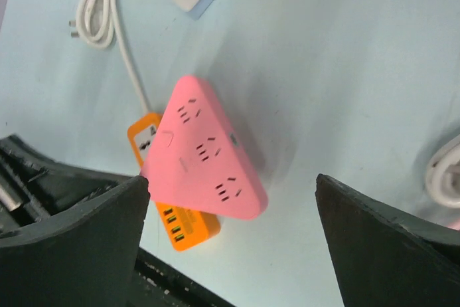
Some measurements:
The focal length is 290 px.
If you crop this photo from the bottom edge upward, is the pink triangular power strip at x=198, y=171 the last of the two to be cut away, compared with the orange power strip at x=192, y=226?
=> Yes
In pixel coordinates with the origin at the top-left and y increasing downward, which has the larger y value: the pink triangular power strip at x=198, y=171 or the orange power strip at x=192, y=226?
=> The orange power strip
